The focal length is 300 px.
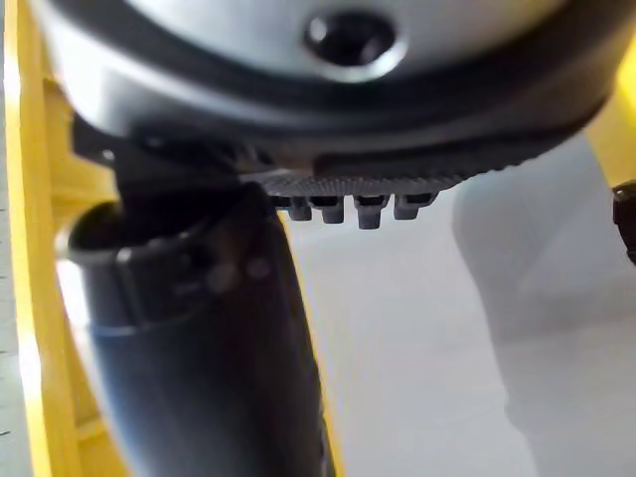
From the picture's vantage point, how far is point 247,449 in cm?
6.5

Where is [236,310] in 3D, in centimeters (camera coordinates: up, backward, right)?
(-1.5, -6.5, -1.9)

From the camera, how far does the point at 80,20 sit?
49 millimetres

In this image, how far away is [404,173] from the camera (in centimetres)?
6.5

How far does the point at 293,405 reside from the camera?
77 mm

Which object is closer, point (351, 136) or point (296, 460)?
point (351, 136)

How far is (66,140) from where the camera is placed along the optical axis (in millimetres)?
148

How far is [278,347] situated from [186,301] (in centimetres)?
2.7

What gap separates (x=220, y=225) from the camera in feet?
0.198

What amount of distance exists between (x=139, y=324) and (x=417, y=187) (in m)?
0.067

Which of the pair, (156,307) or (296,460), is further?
(296,460)

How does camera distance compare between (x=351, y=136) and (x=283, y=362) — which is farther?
(x=283, y=362)

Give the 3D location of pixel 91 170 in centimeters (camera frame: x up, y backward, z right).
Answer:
(3.6, -14.9, -11.6)

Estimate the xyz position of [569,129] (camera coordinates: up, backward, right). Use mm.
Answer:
(23, -61, 50)

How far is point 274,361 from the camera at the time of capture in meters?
0.073

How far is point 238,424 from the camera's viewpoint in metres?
0.063

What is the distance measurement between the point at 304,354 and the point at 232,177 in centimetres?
5.0

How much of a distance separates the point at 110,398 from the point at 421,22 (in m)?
0.083

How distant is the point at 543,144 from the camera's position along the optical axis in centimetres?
6.2

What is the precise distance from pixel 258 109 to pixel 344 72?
16 mm

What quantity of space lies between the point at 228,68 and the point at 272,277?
4.3 centimetres
